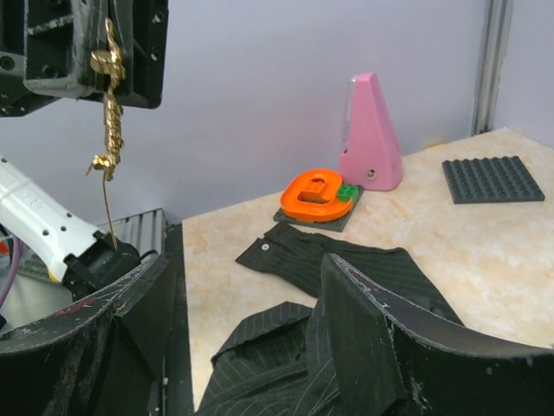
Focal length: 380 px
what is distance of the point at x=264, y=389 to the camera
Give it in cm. Seen from the camera, the point at x=264, y=389 lies at a depth of 38.7 centimetres.
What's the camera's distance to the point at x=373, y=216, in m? The range from the camera to the point at x=373, y=216 is 0.645 metres.
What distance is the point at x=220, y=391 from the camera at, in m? The z-distance from the camera to the point at x=220, y=391 is 0.410 metres.
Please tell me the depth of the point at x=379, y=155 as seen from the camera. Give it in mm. In this image, the depth of the point at x=379, y=155 is roughly 670 millimetres.
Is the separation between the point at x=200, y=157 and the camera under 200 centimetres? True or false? true
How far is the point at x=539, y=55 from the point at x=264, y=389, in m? The distance of the point at x=539, y=55 from the point at x=264, y=389 is about 0.733 metres.
